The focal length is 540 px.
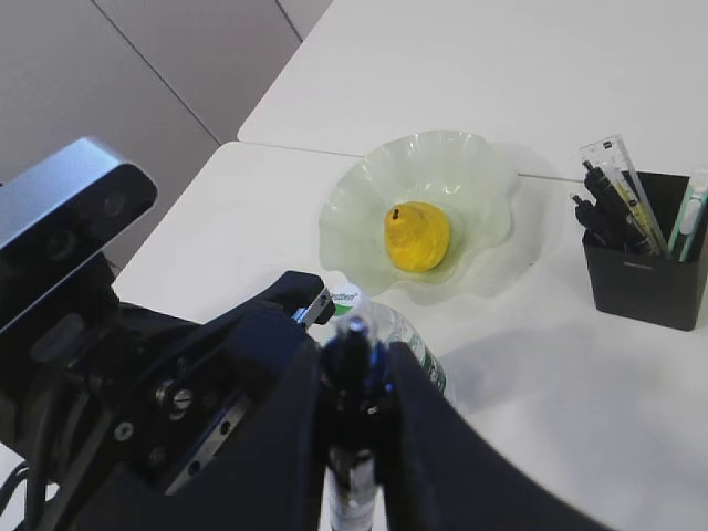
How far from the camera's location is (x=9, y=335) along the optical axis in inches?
6.72

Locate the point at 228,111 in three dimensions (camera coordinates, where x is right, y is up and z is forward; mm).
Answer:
(-351, 366, 1498)

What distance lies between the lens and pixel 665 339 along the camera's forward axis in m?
0.44

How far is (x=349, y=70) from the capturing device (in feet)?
2.92

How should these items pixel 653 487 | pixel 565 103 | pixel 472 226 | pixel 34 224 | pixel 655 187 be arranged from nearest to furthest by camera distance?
pixel 34 224, pixel 653 487, pixel 655 187, pixel 472 226, pixel 565 103

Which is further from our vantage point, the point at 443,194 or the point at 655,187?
the point at 443,194

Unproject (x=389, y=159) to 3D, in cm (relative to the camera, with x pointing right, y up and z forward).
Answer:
(4.1, 10.1, 64.8)

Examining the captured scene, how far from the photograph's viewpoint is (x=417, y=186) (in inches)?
25.58

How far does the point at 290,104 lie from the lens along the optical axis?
907 mm

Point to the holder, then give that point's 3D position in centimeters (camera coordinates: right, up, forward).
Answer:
(647, 276), at (21.5, -2.3, 40.3)

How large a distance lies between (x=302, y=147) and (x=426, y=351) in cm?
47.2

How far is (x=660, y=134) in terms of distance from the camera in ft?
1.84

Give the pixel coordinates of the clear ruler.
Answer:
(621, 177)

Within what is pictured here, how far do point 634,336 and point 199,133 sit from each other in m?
1.23

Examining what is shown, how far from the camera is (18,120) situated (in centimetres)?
110.5

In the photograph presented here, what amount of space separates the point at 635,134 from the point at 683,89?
0.07 meters

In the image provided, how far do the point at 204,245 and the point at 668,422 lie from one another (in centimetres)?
60.6

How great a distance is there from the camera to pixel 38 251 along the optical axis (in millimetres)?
160

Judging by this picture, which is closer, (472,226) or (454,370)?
(454,370)
